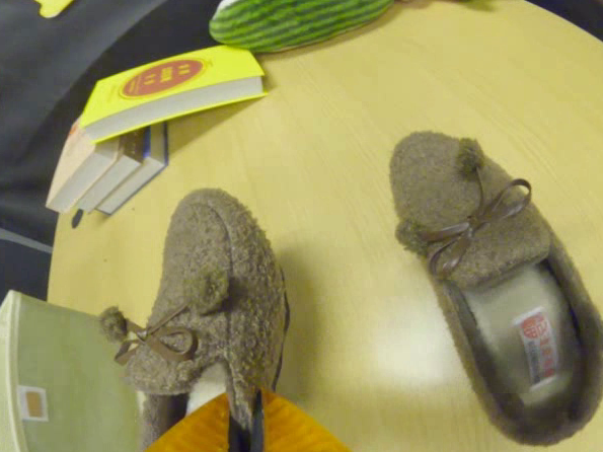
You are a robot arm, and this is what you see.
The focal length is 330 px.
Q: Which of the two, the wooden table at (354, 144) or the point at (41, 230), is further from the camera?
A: The point at (41, 230) lies farther out.
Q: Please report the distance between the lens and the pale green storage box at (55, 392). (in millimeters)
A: About 216 mm from the camera.
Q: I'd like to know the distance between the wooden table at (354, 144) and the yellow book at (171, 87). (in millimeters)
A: About 277 mm apart.
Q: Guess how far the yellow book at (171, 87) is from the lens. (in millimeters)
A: 412 mm, roughly.
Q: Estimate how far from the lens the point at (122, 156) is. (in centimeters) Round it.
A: Roughly 43 cm from the viewpoint.
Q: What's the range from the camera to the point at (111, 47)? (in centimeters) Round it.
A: Roughly 54 cm.
